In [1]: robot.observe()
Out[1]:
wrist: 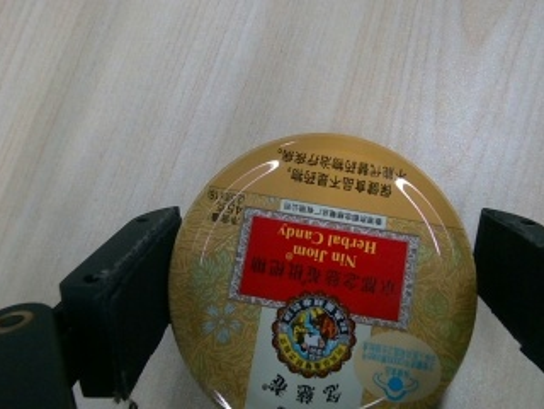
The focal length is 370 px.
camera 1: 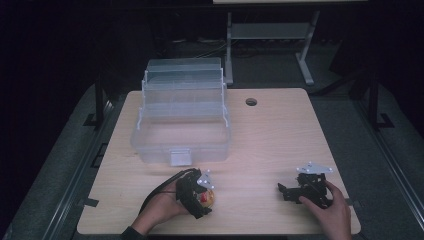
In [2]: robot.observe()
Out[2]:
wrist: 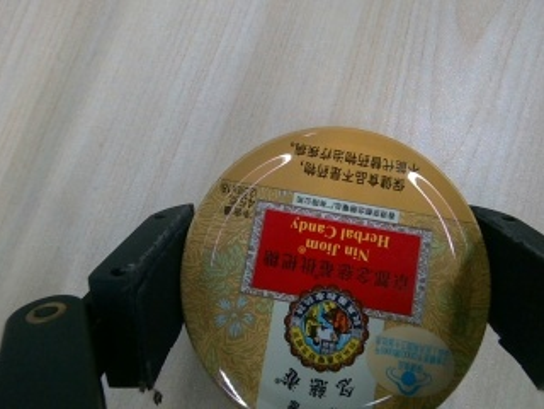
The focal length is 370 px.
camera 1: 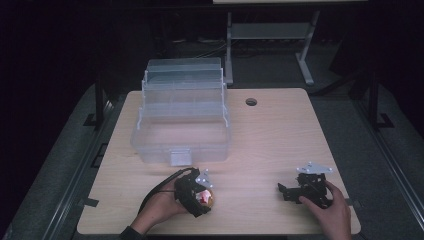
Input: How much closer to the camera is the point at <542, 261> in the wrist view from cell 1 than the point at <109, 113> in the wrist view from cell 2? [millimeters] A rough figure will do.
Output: 50 mm
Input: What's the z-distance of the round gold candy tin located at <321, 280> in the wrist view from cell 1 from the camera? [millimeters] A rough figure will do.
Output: 83 mm
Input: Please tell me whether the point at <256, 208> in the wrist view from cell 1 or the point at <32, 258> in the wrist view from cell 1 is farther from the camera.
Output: the point at <32, 258> in the wrist view from cell 1
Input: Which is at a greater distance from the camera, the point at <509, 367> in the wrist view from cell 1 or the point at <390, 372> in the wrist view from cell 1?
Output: the point at <509, 367> in the wrist view from cell 1
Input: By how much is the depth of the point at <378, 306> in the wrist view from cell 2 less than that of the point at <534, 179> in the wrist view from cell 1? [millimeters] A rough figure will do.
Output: 32 mm
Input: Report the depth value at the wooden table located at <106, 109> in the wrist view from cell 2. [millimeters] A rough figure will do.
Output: 119 mm
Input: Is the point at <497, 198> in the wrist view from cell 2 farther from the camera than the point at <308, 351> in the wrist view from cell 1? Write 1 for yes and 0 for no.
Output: 1
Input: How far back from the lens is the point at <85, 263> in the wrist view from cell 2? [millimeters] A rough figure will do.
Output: 112 mm
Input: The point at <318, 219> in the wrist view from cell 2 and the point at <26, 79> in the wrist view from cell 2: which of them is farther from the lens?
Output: the point at <26, 79> in the wrist view from cell 2
